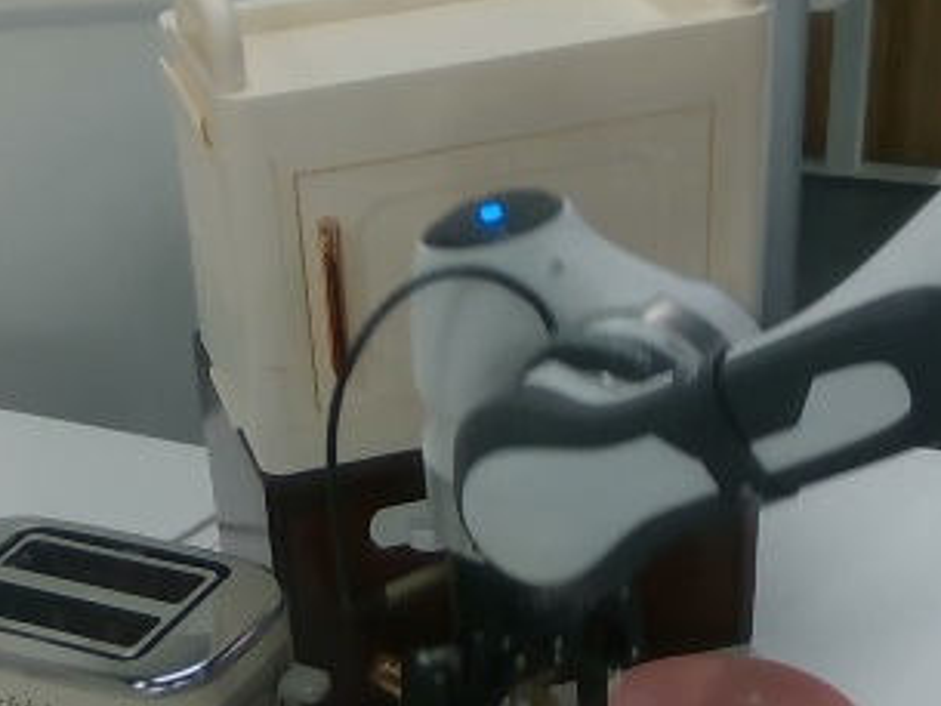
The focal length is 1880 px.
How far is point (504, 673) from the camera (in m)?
1.023
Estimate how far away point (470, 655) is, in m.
1.015
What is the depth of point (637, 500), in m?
0.775
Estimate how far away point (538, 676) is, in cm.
104.9
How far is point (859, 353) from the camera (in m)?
0.698
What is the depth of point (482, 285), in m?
0.865
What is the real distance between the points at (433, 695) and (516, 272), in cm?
25.2
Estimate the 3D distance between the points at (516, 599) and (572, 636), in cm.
8.0
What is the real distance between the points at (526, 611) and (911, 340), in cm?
33.4
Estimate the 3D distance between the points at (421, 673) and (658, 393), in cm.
29.2
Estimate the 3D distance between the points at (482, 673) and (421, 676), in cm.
3.8
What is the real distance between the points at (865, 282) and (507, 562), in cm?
19.7
